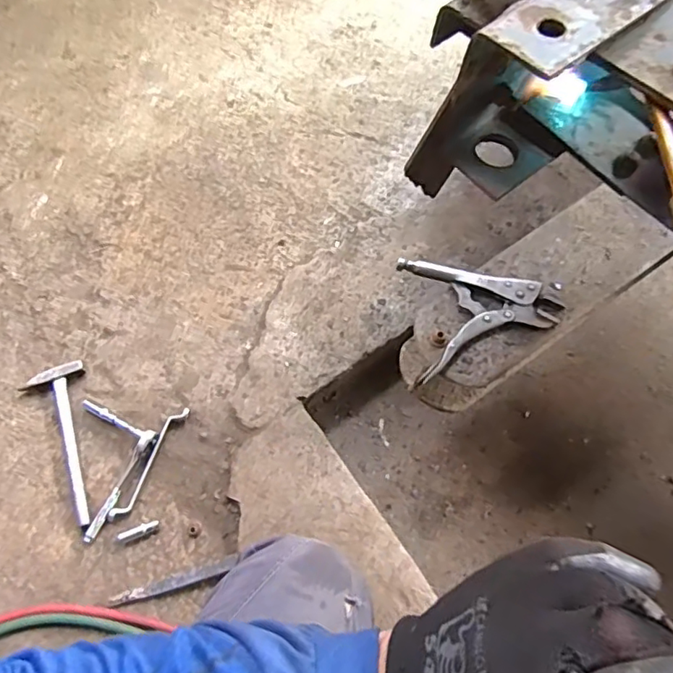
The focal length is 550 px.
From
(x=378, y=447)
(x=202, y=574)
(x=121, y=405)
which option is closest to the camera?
(x=202, y=574)

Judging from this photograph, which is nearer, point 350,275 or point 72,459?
point 72,459

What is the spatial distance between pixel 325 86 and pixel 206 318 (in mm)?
625

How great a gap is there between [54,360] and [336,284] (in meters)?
0.547

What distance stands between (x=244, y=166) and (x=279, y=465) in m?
0.633

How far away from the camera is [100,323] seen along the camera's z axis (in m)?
0.993

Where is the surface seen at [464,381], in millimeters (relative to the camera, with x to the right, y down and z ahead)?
(156, 56, 704)

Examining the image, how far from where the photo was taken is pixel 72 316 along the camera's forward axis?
1002mm

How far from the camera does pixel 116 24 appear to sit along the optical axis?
4.279 ft

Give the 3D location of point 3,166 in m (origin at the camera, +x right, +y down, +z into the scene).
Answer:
(-0.739, -0.378, 1.138)

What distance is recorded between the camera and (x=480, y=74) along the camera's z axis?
32.8cm

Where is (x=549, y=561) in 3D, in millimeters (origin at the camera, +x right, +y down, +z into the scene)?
(101, 108, 278)

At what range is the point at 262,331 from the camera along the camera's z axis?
99.6 cm

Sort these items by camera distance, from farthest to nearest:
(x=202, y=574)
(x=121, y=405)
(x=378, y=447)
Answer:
(x=378, y=447)
(x=121, y=405)
(x=202, y=574)

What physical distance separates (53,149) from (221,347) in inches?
24.87

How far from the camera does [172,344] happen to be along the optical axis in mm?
984

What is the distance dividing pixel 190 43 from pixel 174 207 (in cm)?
48.0

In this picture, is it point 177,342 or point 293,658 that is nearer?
point 293,658

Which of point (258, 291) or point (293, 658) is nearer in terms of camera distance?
point (293, 658)

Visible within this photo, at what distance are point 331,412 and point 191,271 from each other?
0.386m

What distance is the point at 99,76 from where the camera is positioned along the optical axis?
1.249 m

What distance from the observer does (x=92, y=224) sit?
1084 millimetres

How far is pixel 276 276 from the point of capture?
1.048 meters
